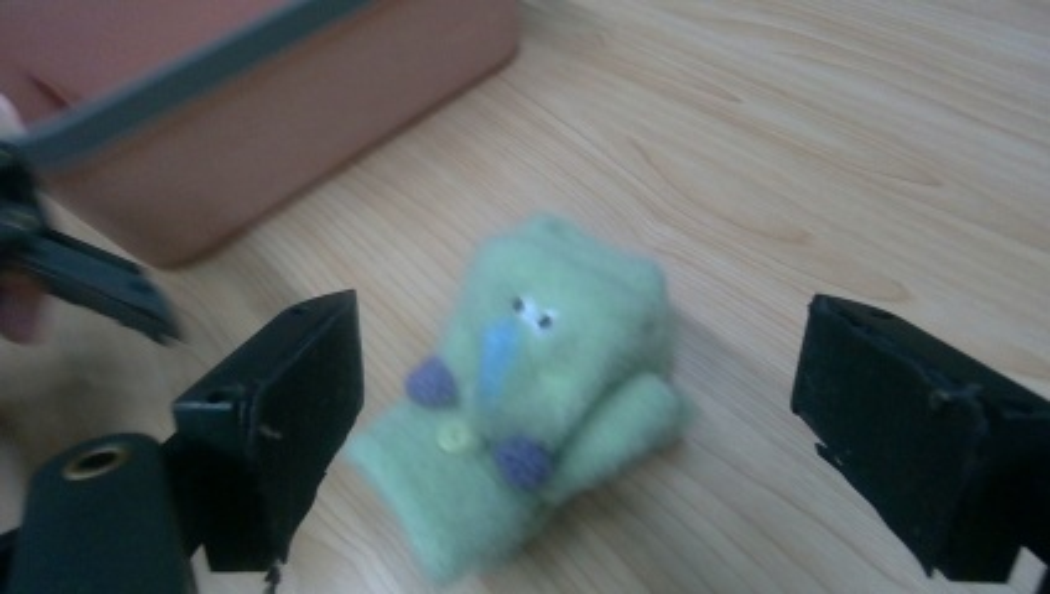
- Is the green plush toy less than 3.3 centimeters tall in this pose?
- no
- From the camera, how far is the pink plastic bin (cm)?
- 21.7 centimeters
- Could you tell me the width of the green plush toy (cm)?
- 7.2 centimeters
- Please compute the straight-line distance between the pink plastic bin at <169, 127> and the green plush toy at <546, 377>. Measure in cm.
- 18.6 centimeters
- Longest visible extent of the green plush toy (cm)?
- 10.7 centimeters
